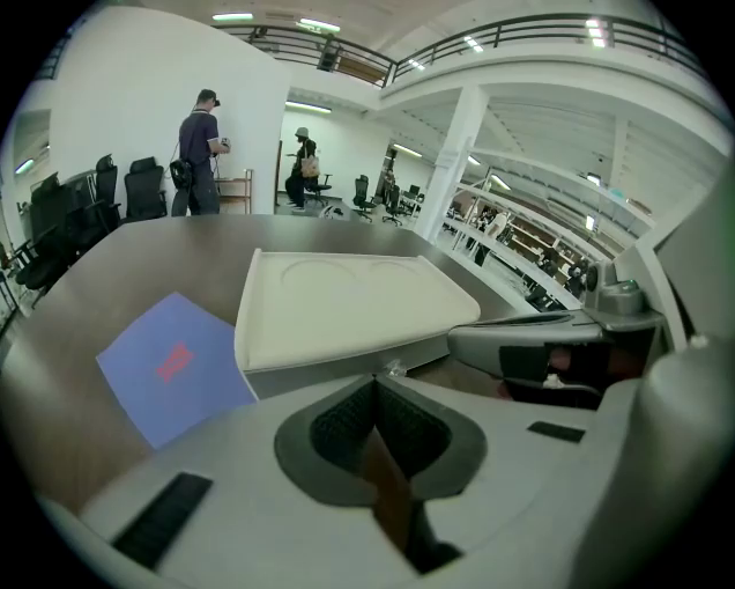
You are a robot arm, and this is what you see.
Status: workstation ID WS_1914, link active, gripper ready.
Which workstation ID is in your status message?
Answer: WS_1914
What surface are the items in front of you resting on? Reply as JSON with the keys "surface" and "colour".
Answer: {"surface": "table", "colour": "dark brown"}
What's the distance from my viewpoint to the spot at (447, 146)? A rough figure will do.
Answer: 152 cm
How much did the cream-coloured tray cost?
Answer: I can't tell from the photo.
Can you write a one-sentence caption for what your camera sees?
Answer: A robot gripper is held over a dark tabletop with a pale tray and a blue sheet, while people stand in the large room behind.
